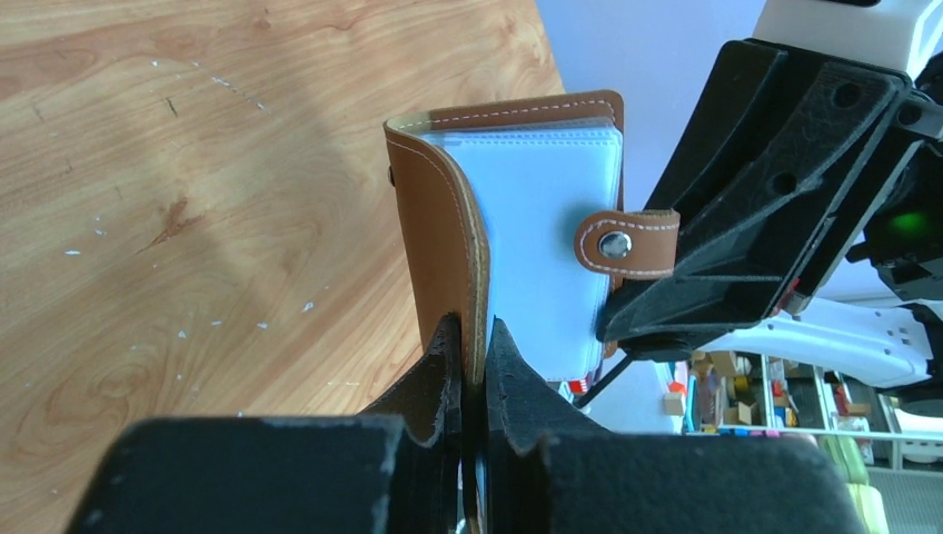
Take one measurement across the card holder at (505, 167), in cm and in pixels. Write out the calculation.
Real span ~ 9.7 cm
Opposite edges: (521, 100), (559, 379)
Span in pixels = sqrt((559 - 521)**2 + (379 - 100)**2) = 282 px
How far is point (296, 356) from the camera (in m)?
0.228
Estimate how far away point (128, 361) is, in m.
0.169
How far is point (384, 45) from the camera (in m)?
0.313
